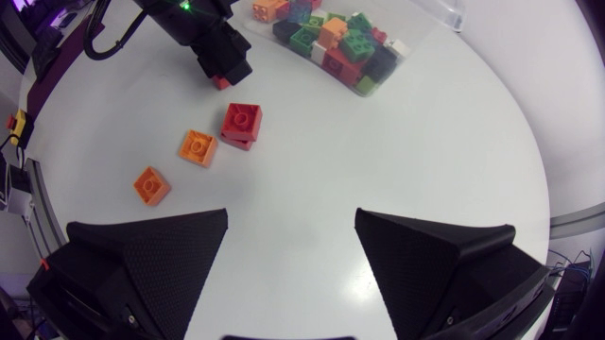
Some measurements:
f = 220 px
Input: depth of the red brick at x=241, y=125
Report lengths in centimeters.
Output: Approx. 19.8 centimeters
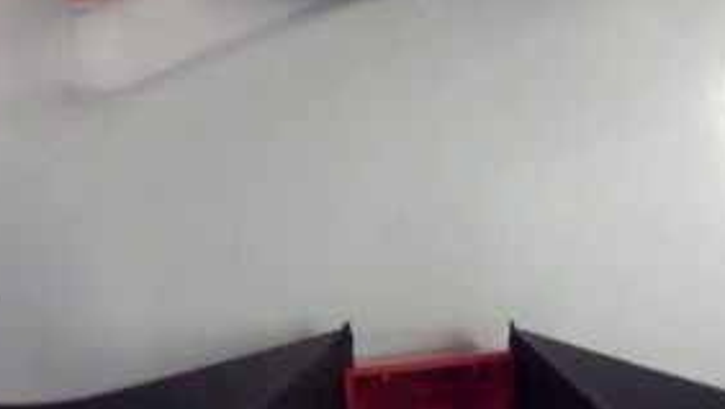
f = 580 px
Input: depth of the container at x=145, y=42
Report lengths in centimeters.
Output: Approx. 13.3 centimeters
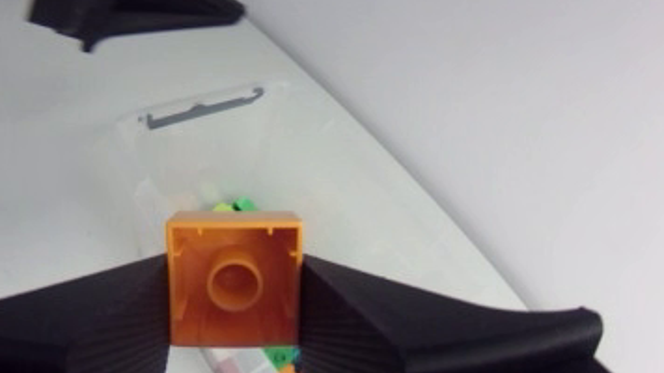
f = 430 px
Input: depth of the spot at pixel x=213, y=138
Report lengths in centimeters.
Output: Approx. 37.8 centimeters
